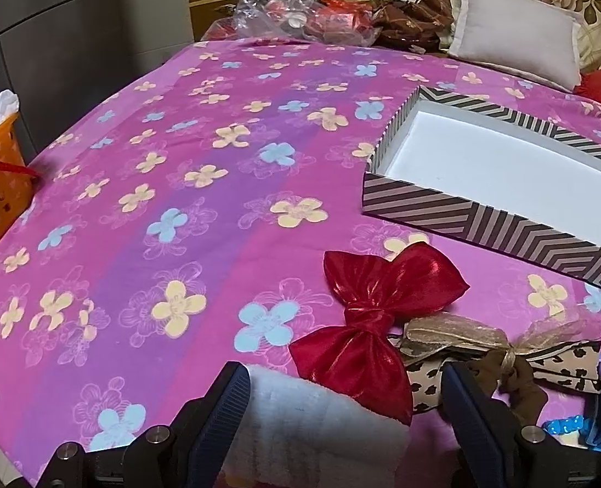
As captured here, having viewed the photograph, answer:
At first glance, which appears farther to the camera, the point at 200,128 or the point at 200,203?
the point at 200,128

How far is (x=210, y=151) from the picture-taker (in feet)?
1.15

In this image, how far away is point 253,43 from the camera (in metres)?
0.72

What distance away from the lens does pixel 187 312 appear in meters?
0.21

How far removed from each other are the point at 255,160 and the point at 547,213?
0.28 meters

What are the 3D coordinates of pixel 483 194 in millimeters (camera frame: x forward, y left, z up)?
(265, -159, 48)

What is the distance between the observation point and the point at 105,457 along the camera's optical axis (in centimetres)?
6.5

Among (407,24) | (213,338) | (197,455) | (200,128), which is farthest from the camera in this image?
(407,24)

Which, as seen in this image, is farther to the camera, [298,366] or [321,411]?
[298,366]

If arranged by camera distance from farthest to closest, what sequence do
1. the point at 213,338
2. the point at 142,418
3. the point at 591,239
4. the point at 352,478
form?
1. the point at 591,239
2. the point at 213,338
3. the point at 142,418
4. the point at 352,478

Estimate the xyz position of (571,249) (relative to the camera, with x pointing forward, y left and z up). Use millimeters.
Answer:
(178, -185, 2)

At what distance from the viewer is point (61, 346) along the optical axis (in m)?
0.19

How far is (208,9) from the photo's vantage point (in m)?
1.11

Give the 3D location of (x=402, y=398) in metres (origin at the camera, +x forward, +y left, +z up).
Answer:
(0.138, -0.046, -0.071)

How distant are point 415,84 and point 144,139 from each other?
0.41 m

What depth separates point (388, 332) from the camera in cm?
17.4

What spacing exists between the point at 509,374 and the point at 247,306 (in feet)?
0.51

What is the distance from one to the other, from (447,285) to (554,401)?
0.320 feet

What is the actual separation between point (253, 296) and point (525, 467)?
7.08 inches

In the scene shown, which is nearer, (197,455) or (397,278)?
(197,455)

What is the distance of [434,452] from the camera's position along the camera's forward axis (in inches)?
5.20

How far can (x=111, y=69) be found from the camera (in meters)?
1.07

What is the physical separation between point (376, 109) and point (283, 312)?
11.37 inches
